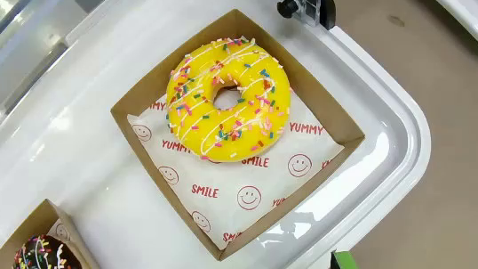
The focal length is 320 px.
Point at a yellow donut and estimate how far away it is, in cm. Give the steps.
Position in the image: (234, 134)
Opposite edges: (167, 103), (290, 96)
Size in the image = sqrt((290 - 167)^2 + (103 - 96)^2) = 123 px
Actual size: about 8.7 cm
Depth = focal length * actual size / size in the image = 320 * 8.7 / 123 = 22.6 cm
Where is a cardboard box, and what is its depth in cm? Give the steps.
Position in the image: (234, 24)
Opposite edges: (171, 53), (297, 205)
Size in the image = sqrt((297 - 171)^2 + (205 - 53)^2) = 197 px
Actual size: about 14.9 cm
Depth = focal length * actual size / size in the image = 320 * 14.9 / 197 = 24.2 cm
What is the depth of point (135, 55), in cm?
27.8
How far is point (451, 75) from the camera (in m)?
0.228
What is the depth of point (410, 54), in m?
0.238
